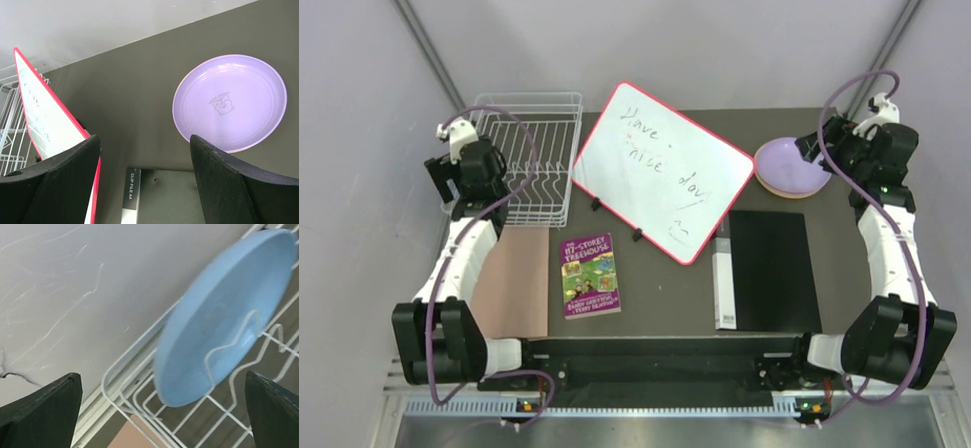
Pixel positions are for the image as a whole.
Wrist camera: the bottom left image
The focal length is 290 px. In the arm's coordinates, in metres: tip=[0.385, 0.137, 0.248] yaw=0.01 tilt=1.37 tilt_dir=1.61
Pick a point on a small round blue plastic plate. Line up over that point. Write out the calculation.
Small round blue plastic plate: at (223, 319)
Where the gripper would land: (191, 447)
Error right in the image ≈ 0.045 m
Error up in the image ≈ 0.115 m
Image right, in the arm's axes = (cos(yaw), sin(yaw)) = (cos(0.01), sin(0.01)) = (1.000, 0.010)
Image up, in the arm's axes = (-sin(yaw), cos(yaw)) = (-0.010, 1.000)
Move = error right × image right + error up × image up = 0.045 × (1.000, 0.010) + 0.115 × (-0.010, 1.000) = (0.044, 0.115) m
Goal = tip + move = (0.385, 0.137) + (0.044, 0.115) = (0.429, 0.252) m
Distance to move = √(0.044² + 0.115²) = 0.123 m
Lined up before moving (within 0.02 m)? 0.123 ≥ 0.02, so no
